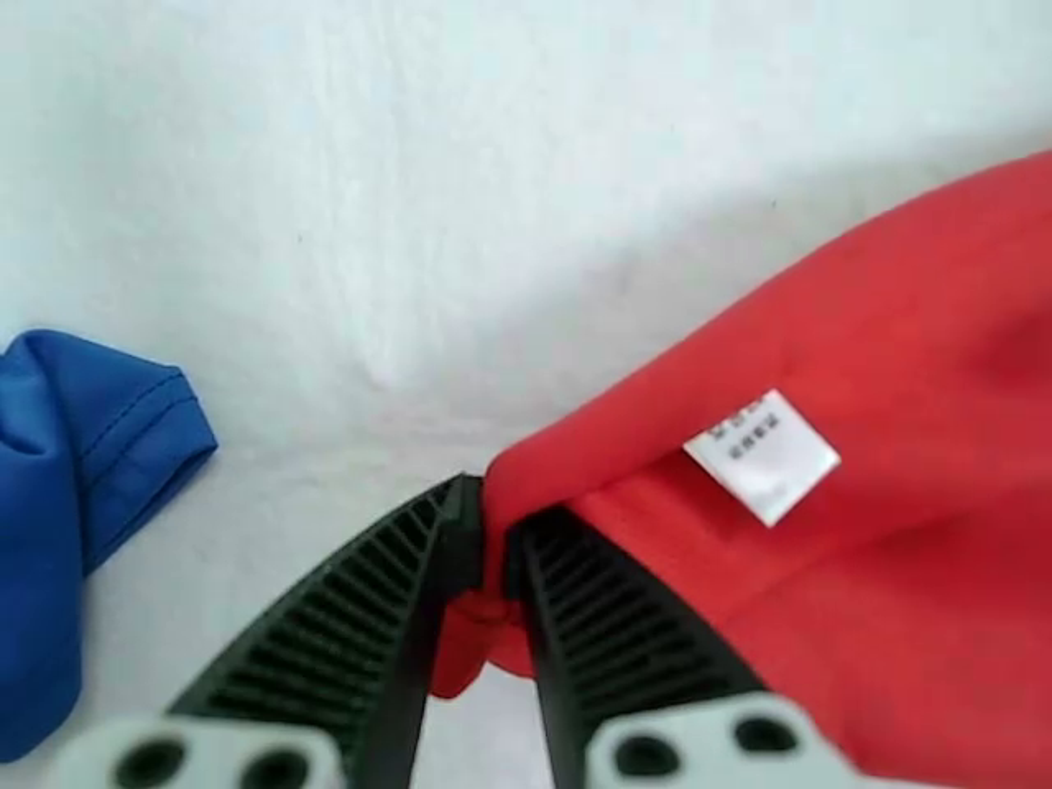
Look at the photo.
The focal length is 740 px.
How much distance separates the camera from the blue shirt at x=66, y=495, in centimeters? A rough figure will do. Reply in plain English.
Seen from the camera, the blue shirt at x=66, y=495 lies at a depth of 14 cm.
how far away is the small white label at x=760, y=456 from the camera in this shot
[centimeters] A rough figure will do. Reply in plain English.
The small white label at x=760, y=456 is at a depth of 13 cm.
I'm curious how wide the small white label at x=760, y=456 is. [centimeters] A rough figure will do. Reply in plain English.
In reality, the small white label at x=760, y=456 is 2 cm wide.
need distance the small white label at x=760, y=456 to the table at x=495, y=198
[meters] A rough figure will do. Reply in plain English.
The real-world distance between the small white label at x=760, y=456 and the table at x=495, y=198 is approximately 0.07 m.
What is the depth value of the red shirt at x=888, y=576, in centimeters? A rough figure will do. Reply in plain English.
In camera coordinates, the red shirt at x=888, y=576 has a depth of 13 cm.
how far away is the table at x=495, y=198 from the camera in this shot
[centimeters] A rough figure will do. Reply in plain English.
The table at x=495, y=198 appears at a camera distance of 15 cm.
